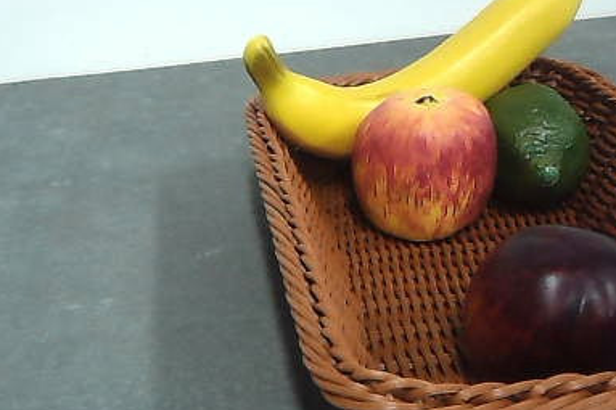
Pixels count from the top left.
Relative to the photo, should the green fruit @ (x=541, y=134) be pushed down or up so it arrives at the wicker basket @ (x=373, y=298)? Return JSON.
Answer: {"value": "down"}
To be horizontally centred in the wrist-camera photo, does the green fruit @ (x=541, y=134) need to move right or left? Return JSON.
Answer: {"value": "left"}
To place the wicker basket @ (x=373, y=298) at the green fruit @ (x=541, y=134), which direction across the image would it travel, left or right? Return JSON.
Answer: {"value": "right"}
